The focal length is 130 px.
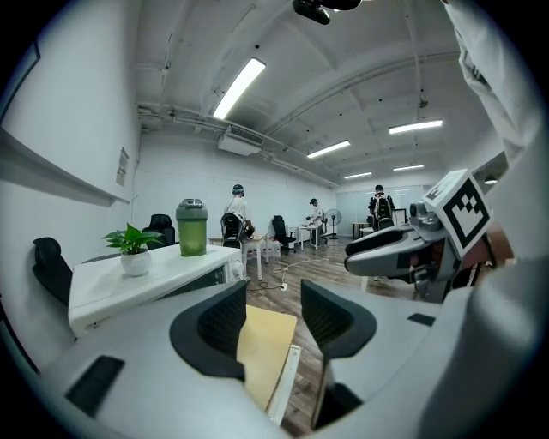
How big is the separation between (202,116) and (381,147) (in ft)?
18.981

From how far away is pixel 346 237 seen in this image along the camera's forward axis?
222.07 inches

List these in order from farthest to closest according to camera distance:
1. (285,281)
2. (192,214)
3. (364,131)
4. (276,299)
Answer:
(364,131), (285,281), (276,299), (192,214)

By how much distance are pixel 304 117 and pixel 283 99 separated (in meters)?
0.960

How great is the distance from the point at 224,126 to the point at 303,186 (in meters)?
3.656

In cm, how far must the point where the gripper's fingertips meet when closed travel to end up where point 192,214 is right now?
28.8

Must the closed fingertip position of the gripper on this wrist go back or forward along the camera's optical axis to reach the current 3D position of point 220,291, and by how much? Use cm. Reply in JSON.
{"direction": "back", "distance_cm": 2.5}

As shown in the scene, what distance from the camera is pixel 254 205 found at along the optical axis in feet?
12.163

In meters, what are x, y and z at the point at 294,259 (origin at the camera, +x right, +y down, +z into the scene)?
(0.571, 1.105, 3.267)

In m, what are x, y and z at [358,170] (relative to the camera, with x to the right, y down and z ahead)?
(4.067, -2.245, 5.334)

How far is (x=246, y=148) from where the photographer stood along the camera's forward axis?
3.035m

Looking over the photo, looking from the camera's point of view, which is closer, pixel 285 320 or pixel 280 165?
pixel 285 320

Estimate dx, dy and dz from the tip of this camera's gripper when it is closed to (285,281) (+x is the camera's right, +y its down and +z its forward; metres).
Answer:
(0.206, 1.059, 1.979)

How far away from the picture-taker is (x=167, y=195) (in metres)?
2.289

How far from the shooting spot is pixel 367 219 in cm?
486.6

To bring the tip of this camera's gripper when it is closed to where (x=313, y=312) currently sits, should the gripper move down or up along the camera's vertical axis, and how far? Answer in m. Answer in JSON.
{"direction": "down", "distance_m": 0.018}

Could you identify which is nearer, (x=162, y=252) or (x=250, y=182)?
(x=162, y=252)

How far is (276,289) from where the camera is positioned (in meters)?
1.850

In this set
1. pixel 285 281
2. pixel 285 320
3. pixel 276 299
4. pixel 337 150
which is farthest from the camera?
pixel 337 150

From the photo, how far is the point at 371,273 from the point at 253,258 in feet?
11.429

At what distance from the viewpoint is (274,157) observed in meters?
3.586

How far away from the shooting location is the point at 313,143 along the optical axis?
3982mm

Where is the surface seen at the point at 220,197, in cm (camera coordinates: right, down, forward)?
(-130.5, -48.5, 306.3)

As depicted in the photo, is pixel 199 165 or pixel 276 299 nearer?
pixel 276 299

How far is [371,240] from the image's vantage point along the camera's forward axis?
18.4 centimetres

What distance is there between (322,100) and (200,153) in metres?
2.934

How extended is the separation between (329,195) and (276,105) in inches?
199.01
